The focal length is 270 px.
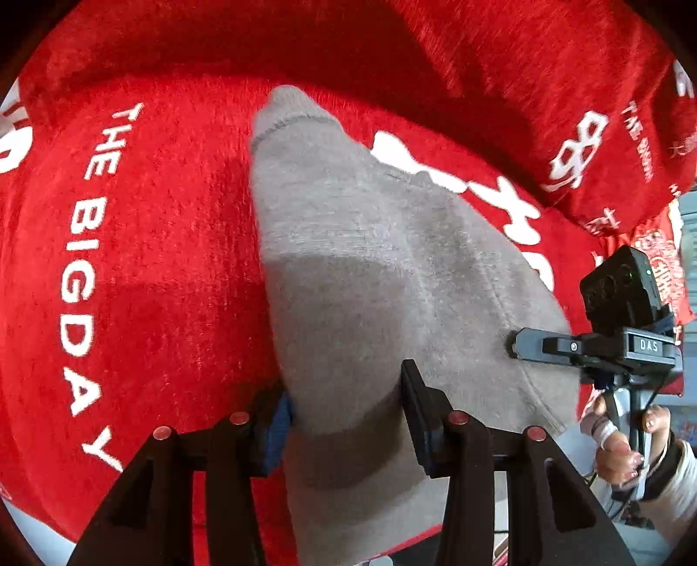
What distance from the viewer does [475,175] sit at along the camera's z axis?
295 mm

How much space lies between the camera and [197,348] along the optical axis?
0.464ft

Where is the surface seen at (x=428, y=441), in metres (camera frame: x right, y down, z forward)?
(0.024, 0.045, 0.070)

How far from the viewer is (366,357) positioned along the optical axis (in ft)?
0.368

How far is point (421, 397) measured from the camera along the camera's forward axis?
3.59 inches

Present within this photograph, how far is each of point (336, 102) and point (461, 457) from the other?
295mm

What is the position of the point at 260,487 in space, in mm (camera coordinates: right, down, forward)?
(-57, 124, 133)

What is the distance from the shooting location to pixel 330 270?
0.115 m

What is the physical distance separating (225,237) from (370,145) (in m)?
0.162

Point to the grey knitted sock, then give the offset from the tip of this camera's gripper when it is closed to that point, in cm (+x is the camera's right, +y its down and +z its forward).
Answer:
(370,270), offset (1.0, -4.6, -0.9)

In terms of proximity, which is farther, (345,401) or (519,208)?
(519,208)

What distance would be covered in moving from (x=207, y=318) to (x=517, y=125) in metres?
0.375

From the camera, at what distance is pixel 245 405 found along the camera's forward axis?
14.6cm

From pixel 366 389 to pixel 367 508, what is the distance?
0.063 m

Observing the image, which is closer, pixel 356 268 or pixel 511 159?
pixel 356 268

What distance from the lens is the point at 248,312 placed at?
15.9cm

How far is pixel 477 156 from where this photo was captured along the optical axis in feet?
1.009

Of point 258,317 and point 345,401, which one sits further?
point 258,317
